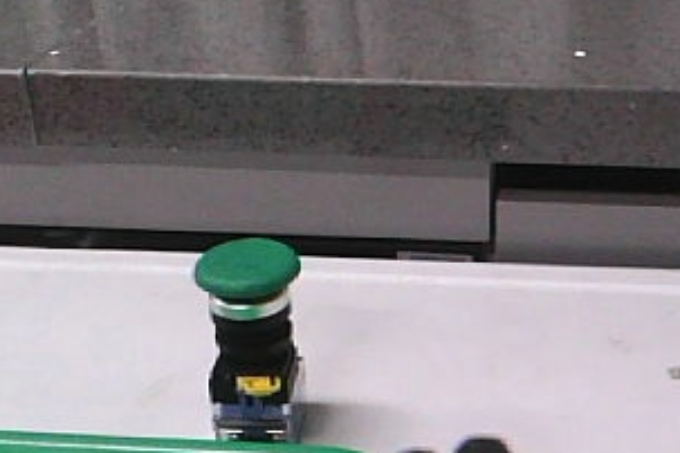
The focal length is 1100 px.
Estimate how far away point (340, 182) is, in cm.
55.5
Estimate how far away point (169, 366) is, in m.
0.48
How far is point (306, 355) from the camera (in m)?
0.48
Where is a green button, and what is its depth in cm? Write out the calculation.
Pixel: (239, 270)
Opposite edges: (195, 277), (299, 260)
Size in pixels = √((299 − 195)² + (277 − 260)²) = 105 px
Real size ≈ 3.8 cm
Distance from the camera = focal length × real size ÷ size in pixels = 1100 × 3.8 ÷ 105 = 39.8 cm
